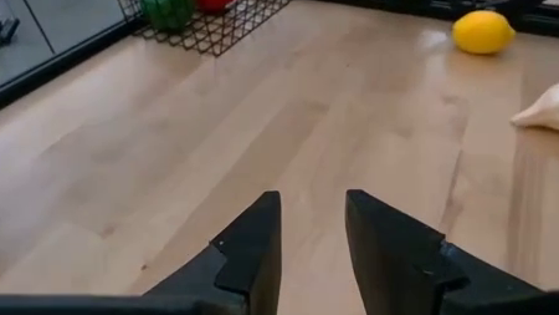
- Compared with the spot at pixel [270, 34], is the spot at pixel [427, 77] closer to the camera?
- Yes.
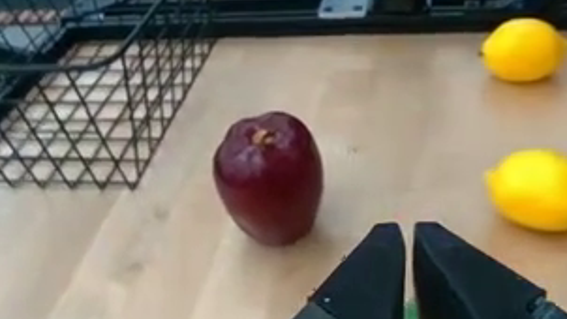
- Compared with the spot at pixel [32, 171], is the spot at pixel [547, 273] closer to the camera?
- Yes.
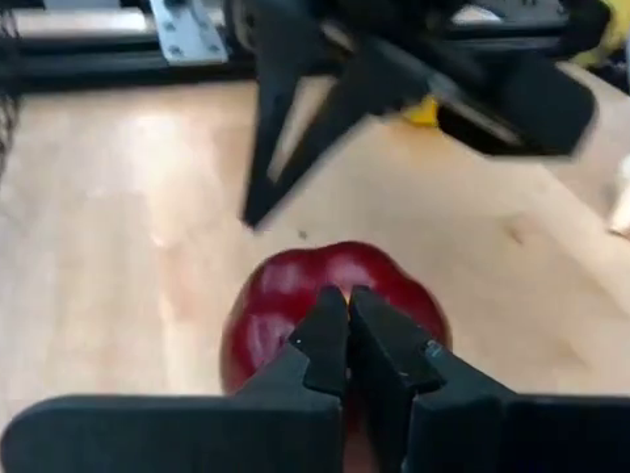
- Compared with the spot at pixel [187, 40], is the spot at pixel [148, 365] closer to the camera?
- Yes.
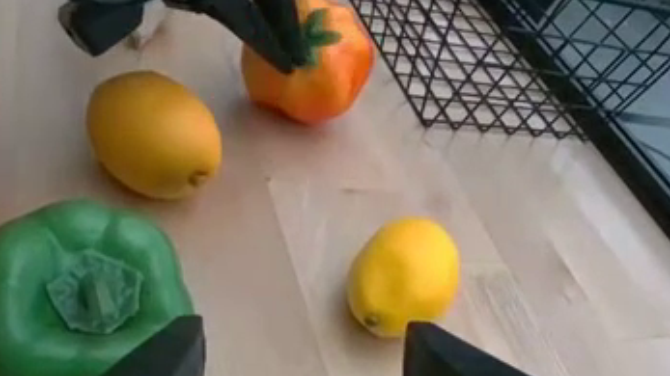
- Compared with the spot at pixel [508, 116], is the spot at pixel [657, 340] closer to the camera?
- Yes.
